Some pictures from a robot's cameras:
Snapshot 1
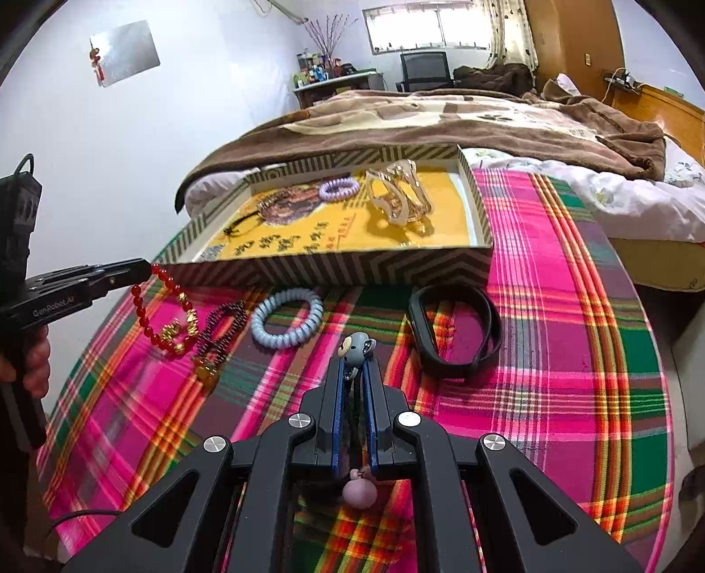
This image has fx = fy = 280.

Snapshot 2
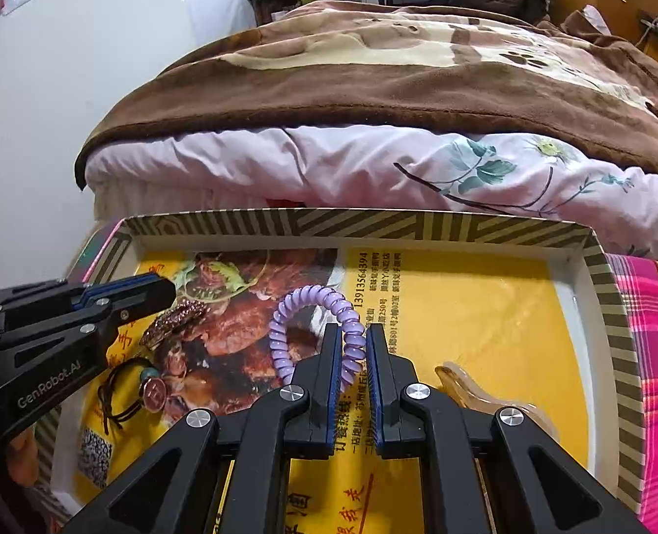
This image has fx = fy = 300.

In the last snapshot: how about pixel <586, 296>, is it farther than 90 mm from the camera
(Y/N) Y
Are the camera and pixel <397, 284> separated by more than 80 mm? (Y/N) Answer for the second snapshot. Y
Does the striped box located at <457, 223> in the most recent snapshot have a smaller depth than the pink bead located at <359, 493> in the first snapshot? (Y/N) N
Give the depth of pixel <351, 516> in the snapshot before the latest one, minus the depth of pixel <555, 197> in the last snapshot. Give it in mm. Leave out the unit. -171
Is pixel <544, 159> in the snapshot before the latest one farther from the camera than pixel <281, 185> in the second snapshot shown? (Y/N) Y
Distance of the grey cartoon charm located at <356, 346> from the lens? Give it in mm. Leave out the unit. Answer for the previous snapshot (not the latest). 119
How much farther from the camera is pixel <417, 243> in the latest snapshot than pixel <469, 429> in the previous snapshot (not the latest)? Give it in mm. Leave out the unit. 51
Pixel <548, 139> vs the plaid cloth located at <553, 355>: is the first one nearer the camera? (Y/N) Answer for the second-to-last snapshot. N
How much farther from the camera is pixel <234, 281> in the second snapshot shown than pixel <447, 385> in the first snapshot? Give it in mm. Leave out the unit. 49
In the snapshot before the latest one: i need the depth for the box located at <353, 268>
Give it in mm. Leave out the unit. 191
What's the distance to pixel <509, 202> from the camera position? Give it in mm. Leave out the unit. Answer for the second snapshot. 288
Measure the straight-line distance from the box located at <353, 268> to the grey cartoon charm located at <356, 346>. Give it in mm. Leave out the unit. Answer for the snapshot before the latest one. 82
